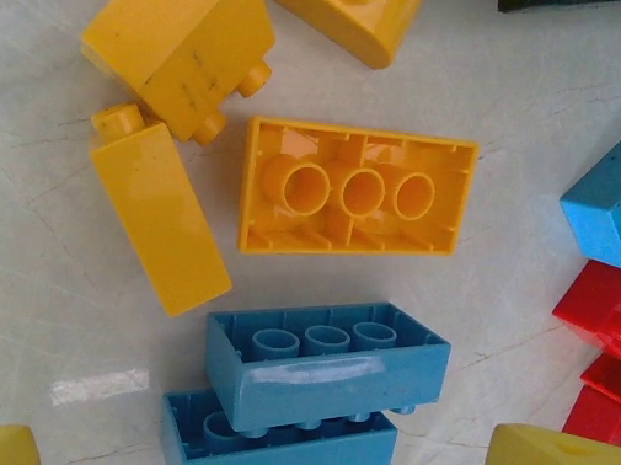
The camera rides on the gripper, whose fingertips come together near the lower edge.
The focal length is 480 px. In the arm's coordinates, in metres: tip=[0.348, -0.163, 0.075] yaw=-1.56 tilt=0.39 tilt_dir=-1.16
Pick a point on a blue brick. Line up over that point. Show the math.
Blue brick: at (305, 385)
Spot straight below the gripper: (214, 369)
Error right in the image ≈ 0.021 m
Error up in the image ≈ -0.004 m
Image right, in the arm's axes = (cos(yaw), sin(yaw)) = (cos(-1.56), sin(-1.56)) = (0.011, -1.000)
Image up, in the arm's axes = (-sin(yaw), cos(yaw)) = (1.000, 0.011)
Move = error right × image right + error up × image up = 0.021 × (0.011, -1.000) + (-0.004) × (1.000, 0.011) = (-0.004, -0.021) m
Goal = tip + move = (0.348, -0.163) + (-0.004, -0.021) = (0.344, -0.184) m
Distance to move = √((-0.004)² + (-0.021)²) = 0.021 m
Lined up already (within 0.02 m)? 0.021 ≥ 0.02, so no
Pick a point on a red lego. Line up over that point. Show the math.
Red lego: at (611, 303)
Spot straight below the gripper: (214, 369)
Error right in the image ≈ 0.152 m
Error up in the image ≈ -0.006 m (measured parallel to the ground, though from here the point appears above the landing spot)
Image right, in the arm's axes = (cos(yaw), sin(yaw)) = (cos(-1.56), sin(-1.56)) = (0.011, -1.000)
Image up, in the arm's axes = (-sin(yaw), cos(yaw)) = (1.000, 0.011)
Move = error right × image right + error up × image up = 0.152 × (0.011, -1.000) + (-0.006) × (1.000, 0.011) = (-0.004, -0.152) m
Goal = tip + move = (0.348, -0.163) + (-0.004, -0.152) = (0.344, -0.315) m
Distance to move = √((-0.004)² + (-0.152)²) = 0.152 m
Lined up already (within 0.02 m)? 0.152 ≥ 0.02, so no
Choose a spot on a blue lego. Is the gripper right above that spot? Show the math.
Blue lego: at (611, 207)
Spot straight below the gripper: (214, 369)
Error right in the image ≈ 0.137 m
Error up in the image ≈ 0.032 m
Image right, in the arm's axes = (cos(yaw), sin(yaw)) = (cos(-1.56), sin(-1.56)) = (0.011, -1.000)
Image up, in the arm's axes = (-sin(yaw), cos(yaw)) = (1.000, 0.011)
Move = error right × image right + error up × image up = 0.137 × (0.011, -1.000) + 0.032 × (1.000, 0.011) = (0.034, -0.137) m
Goal = tip + move = (0.348, -0.163) + (0.034, -0.137) = (0.382, -0.300) m
Distance to move = √(0.034² + (-0.137)²) = 0.141 m
Lined up (within 0.02 m)? 0.141 ≥ 0.02, so no
